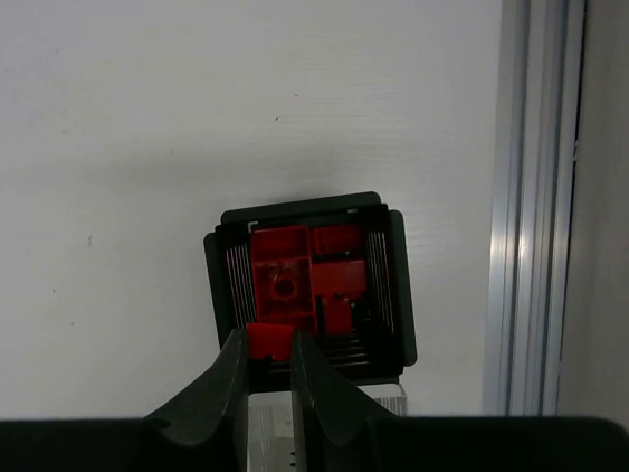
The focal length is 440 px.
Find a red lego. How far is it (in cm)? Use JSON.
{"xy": [269, 339], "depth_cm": 14.5}
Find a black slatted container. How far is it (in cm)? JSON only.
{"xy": [400, 291], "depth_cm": 19.0}
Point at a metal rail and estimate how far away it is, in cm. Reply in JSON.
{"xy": [529, 201], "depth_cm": 29.5}
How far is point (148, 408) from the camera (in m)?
0.317
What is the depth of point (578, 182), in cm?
29.7
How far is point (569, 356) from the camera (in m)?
0.308
